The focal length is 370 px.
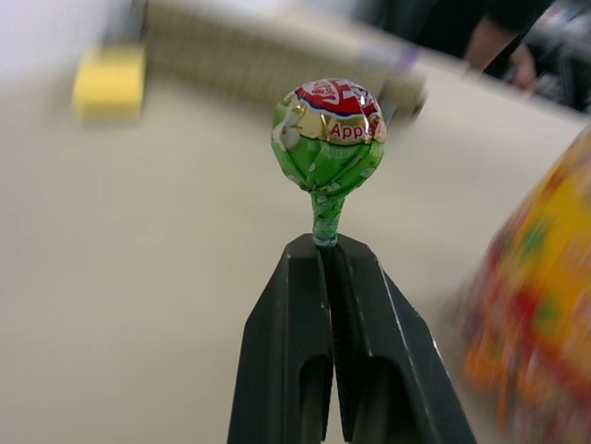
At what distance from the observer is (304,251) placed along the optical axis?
82 millimetres

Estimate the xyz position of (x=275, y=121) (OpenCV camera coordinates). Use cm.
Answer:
(-0.4, -2.3, 8.3)

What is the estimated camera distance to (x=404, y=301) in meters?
0.068

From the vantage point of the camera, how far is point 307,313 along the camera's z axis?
0.214 ft

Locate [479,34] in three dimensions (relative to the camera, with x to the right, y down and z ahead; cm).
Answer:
(47.4, -48.0, 92.1)

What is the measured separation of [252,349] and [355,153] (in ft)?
0.147

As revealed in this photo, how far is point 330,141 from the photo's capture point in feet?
0.253

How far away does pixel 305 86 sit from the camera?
8.4cm

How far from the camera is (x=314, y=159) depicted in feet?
0.258

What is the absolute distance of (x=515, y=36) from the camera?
35.58 inches

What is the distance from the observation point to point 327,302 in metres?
0.068

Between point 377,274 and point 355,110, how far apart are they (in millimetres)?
35

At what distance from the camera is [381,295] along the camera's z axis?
0.225 ft

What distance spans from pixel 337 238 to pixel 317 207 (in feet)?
0.033

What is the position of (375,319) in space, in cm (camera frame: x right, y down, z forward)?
(1.4, 1.7, 6.4)

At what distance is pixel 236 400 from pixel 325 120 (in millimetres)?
56
